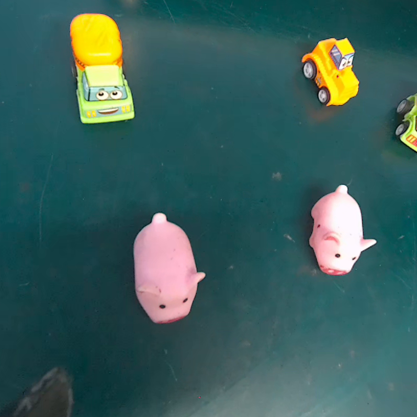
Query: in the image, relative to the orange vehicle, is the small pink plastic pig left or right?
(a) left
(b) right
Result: a
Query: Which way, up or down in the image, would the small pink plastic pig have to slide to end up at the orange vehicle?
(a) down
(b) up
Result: b
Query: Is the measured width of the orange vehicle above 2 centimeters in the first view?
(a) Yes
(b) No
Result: a
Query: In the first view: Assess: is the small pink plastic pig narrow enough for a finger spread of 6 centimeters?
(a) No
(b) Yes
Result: b
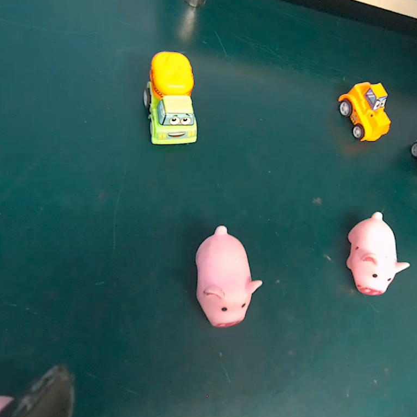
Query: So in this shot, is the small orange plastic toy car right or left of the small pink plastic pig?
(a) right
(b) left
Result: a
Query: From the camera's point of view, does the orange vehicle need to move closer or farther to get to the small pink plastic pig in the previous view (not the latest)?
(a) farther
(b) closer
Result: b
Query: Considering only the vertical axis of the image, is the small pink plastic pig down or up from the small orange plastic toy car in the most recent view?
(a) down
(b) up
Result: a
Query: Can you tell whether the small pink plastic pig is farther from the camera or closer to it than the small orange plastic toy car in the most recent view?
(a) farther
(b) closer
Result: b
